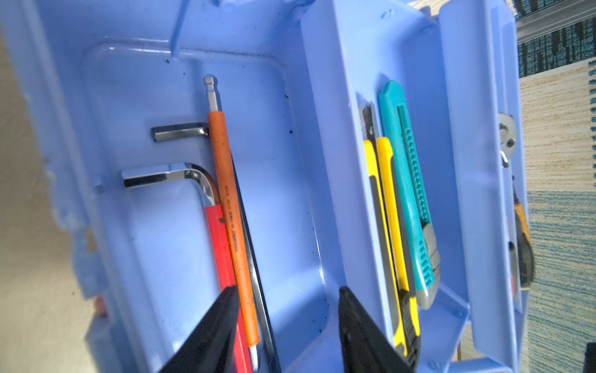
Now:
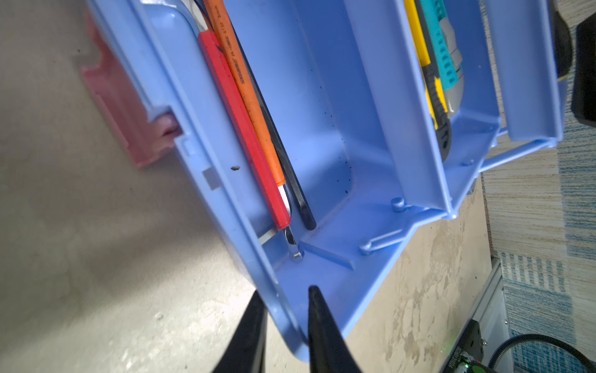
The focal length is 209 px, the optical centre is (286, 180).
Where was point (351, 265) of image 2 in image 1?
out of view
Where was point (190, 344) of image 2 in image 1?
out of view
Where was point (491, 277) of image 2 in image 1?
out of view
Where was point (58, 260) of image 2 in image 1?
out of view
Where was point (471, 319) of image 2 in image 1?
out of view
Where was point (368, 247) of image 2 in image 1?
out of view
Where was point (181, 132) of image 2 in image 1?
moved
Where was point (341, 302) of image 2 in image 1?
out of view
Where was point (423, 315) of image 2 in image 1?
out of view
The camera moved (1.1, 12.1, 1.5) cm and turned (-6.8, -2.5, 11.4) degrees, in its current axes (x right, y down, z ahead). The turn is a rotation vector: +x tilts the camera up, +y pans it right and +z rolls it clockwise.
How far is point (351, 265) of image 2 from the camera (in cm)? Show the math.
Match in image 1: out of view, so can't triangulate
Depth by eye: about 12.3 cm
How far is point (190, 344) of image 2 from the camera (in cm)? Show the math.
Match in image 1: out of view, so can't triangulate
Depth by eye: about 12.9 cm
